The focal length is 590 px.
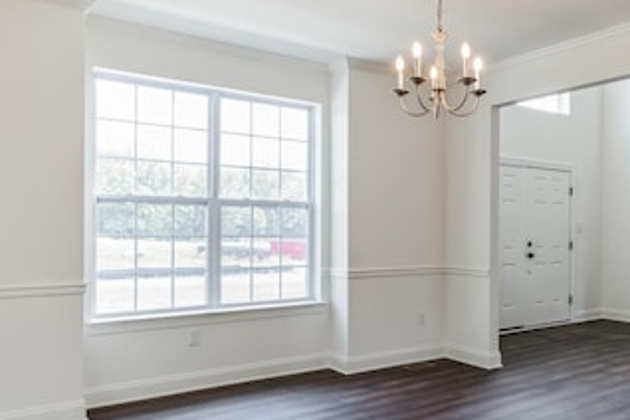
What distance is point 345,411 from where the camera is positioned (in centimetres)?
405

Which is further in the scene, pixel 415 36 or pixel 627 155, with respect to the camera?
pixel 627 155

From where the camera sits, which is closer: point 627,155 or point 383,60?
point 383,60

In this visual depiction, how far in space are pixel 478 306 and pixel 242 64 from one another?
2.93 metres

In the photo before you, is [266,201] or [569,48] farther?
[266,201]

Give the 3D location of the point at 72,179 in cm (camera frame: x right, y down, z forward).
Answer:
(-151, -18, 417)

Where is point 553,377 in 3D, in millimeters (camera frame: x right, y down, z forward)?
(2033, 1430, 4676)

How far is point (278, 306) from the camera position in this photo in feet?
17.0

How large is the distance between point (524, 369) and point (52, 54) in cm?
432

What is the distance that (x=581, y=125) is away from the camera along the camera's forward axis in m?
7.74

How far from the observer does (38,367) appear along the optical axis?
13.2 ft

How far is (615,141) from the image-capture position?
7.77m

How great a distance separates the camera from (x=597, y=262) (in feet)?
25.5

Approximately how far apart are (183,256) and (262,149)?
1119 millimetres

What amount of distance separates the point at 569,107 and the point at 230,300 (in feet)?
17.6

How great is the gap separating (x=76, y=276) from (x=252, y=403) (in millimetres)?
1453

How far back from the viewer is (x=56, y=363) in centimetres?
408

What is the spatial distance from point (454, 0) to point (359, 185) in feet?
6.34

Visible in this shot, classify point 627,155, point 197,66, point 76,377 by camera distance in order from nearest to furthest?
point 76,377
point 197,66
point 627,155

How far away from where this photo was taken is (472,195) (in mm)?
5379

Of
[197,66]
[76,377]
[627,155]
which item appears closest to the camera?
[76,377]

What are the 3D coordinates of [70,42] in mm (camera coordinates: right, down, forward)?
(-1510, -1054, 4201)

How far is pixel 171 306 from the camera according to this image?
4802mm
